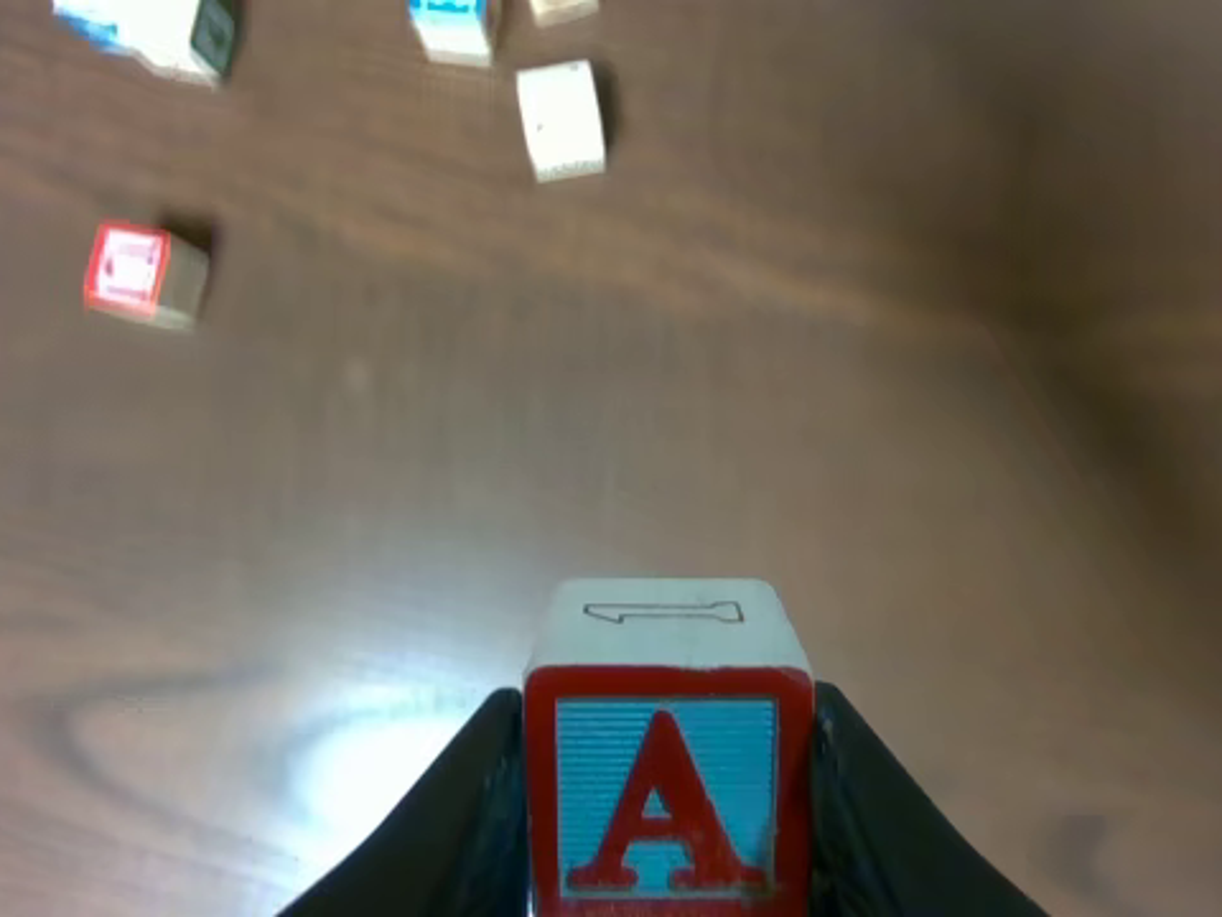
Question: For the small pale cube at (469, 47) to reach the location of the whitish block at (553, 87), what distances along the camera's left/right, up/down and forward/back are needed?
[1] 4 cm left / 3 cm up / 2 cm back [2] 4 cm right / 3 cm down / 2 cm back [3] 4 cm right / 3 cm up / 2 cm back [4] 4 cm left / 3 cm down / 2 cm back
Answer: 2

Question: In the robot's view, is the whitish block at (553, 87) wider than 5 cm?
[1] No [2] Yes
Answer: 1

